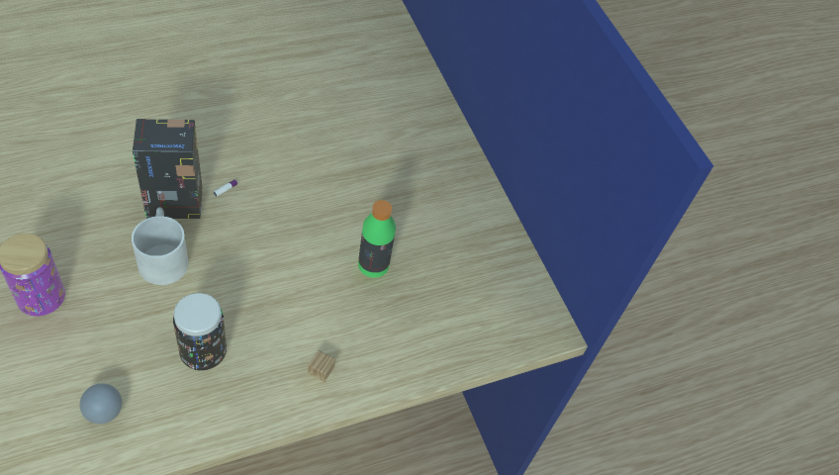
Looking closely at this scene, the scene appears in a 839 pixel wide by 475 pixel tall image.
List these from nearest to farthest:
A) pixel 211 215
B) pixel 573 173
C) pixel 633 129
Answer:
pixel 633 129, pixel 573 173, pixel 211 215

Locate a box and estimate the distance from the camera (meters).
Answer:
[168,167], 1.360 meters

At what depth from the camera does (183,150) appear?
133.4 cm

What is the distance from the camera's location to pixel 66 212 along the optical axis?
56.98 inches

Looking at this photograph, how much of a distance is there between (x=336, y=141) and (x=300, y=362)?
1.514ft

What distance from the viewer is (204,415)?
1.273 metres

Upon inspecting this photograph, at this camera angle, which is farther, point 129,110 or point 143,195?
point 129,110

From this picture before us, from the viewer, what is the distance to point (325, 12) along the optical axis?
1.817 m

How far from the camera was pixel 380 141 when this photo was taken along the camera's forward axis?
1.628 metres

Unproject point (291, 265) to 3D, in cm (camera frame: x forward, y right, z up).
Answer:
(144.3, -21.2, -4.7)

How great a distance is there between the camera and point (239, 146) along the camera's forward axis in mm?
1576

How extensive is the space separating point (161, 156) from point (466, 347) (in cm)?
56.1

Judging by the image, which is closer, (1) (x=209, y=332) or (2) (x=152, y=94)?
(1) (x=209, y=332)

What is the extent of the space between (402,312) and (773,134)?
1808 mm

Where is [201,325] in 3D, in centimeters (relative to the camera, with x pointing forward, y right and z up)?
(122.4, -30.6, -12.3)

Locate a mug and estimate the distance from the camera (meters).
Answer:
(160, 242), 1.425 meters

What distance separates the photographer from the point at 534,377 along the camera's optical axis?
65.23 inches

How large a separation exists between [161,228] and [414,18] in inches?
29.10

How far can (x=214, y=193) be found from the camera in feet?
4.921
